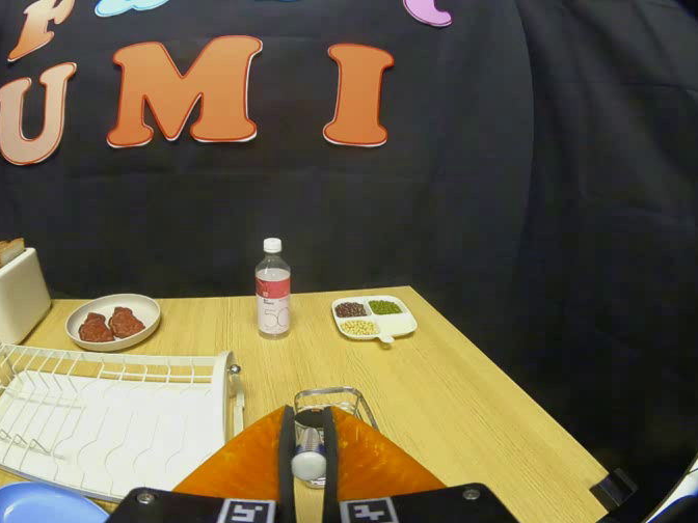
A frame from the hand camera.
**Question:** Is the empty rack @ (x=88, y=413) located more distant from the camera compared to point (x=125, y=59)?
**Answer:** No

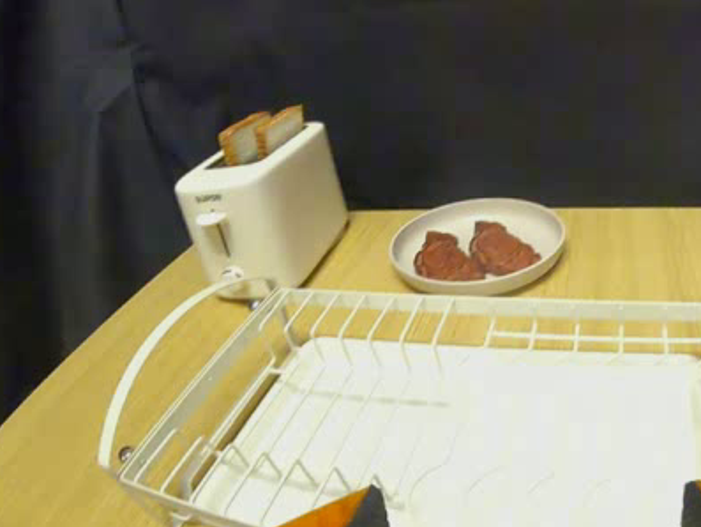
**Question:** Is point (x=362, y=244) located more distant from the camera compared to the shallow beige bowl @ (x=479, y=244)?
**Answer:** Yes

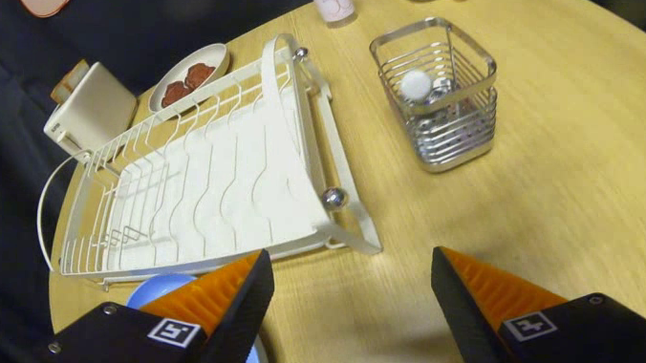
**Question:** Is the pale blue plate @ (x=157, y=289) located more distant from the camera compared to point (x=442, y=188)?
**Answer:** Yes

